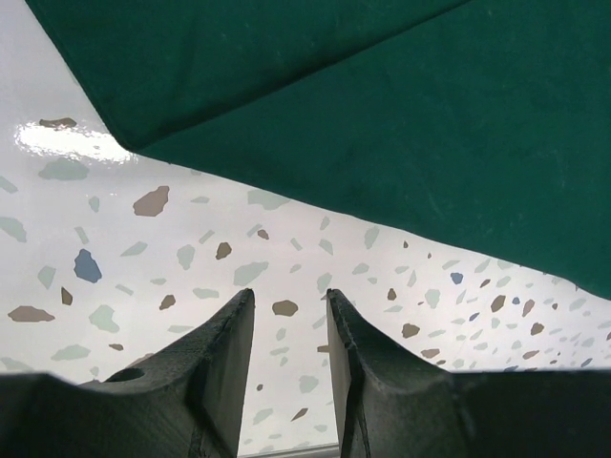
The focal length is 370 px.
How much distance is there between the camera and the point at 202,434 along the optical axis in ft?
0.232

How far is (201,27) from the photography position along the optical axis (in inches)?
6.42

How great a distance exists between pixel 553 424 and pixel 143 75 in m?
0.186

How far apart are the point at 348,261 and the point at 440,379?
21.8cm

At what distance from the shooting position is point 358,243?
248 mm

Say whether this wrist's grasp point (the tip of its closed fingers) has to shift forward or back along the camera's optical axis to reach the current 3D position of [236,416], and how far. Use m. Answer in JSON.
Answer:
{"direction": "back", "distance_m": 0.043}

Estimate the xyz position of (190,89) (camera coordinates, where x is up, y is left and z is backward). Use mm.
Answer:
(67, 57, -174)

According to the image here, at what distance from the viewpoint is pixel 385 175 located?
0.226 m

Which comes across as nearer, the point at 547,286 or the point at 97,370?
the point at 97,370

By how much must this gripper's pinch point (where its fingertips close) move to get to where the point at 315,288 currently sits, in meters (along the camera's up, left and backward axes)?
(-0.014, -0.011, -0.109)

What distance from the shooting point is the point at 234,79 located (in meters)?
0.177

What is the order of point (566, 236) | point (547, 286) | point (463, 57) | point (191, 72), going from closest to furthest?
point (191, 72)
point (463, 57)
point (566, 236)
point (547, 286)

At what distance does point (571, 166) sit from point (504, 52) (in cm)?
11.1

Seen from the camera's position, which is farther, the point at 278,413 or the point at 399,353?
the point at 278,413

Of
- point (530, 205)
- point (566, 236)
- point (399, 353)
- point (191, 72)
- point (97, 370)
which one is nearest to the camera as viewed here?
point (399, 353)

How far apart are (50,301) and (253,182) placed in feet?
0.433

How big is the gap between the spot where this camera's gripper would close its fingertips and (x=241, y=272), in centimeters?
9.2

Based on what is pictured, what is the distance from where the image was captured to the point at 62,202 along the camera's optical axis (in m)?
0.183

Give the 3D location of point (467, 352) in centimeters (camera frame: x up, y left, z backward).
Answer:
(-11.3, -14.6, -34.8)

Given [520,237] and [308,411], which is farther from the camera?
[308,411]

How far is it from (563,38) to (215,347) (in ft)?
0.830

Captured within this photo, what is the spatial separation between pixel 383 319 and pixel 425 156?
13.2 cm

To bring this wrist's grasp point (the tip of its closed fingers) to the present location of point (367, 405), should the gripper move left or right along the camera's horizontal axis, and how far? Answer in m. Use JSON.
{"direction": "right", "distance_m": 0.017}

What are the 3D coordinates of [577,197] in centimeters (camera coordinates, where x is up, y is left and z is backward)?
(2.7, -20.4, -28.3)

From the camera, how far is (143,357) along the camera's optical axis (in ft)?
0.799

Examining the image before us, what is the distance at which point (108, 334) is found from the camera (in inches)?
8.94

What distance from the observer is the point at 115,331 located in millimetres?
228
